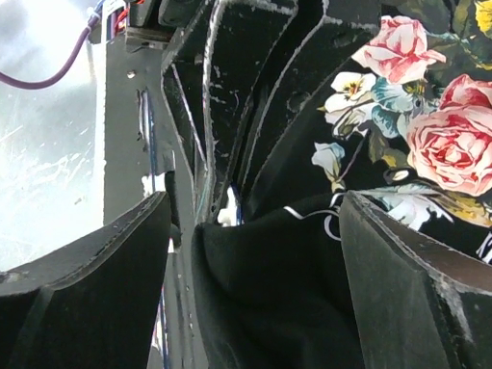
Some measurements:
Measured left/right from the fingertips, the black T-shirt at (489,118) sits 0.130 meters to the right.
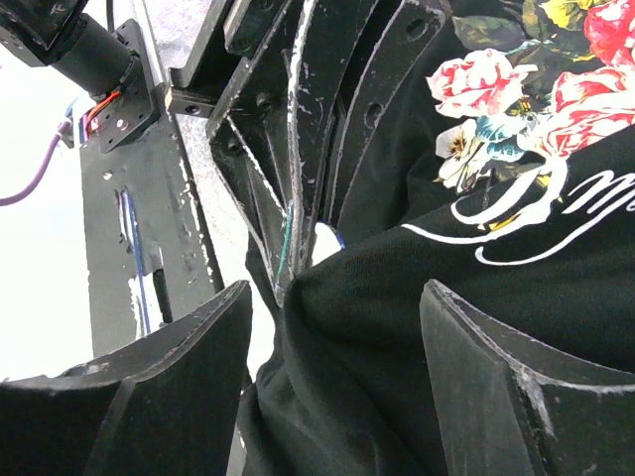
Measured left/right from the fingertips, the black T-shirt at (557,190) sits 0.074 meters to the right.
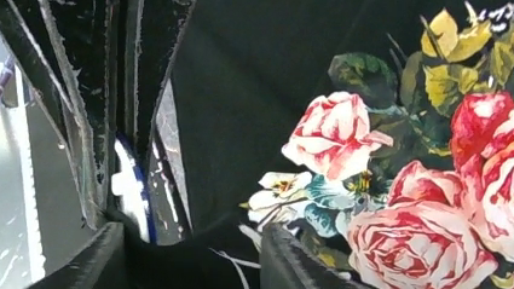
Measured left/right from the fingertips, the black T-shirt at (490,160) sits 0.138 meters to the right.
